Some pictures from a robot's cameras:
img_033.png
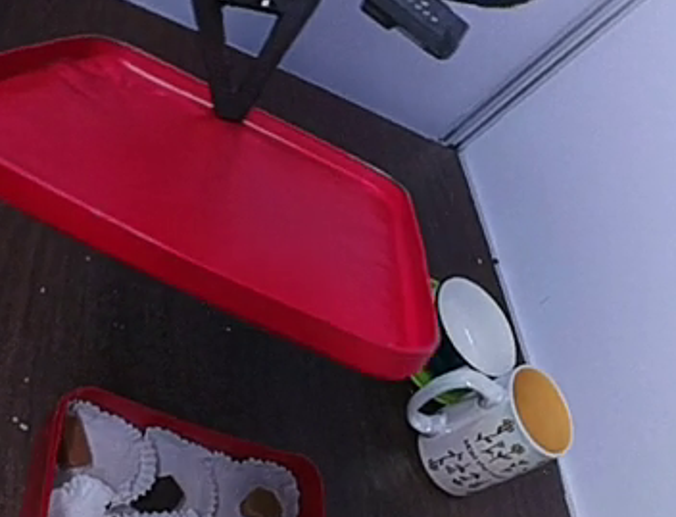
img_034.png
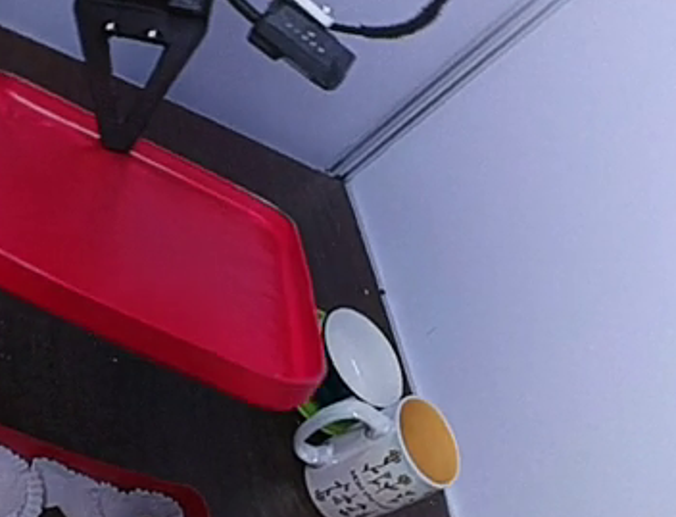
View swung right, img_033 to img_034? yes
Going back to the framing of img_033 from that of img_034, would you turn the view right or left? left
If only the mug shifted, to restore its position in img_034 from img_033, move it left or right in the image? left
